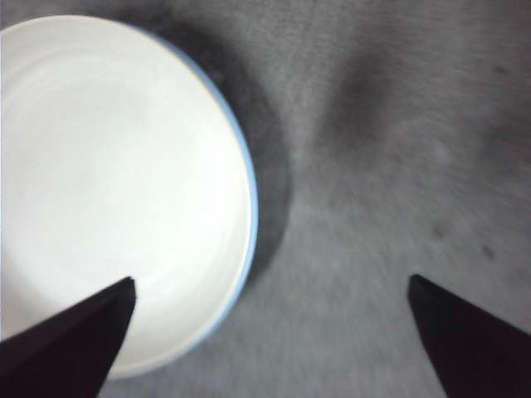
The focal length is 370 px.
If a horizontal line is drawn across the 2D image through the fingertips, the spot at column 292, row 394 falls below it.
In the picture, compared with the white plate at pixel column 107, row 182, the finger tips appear lower.
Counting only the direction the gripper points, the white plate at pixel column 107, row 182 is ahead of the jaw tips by 4.3 in.
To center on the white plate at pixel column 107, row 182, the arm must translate left.
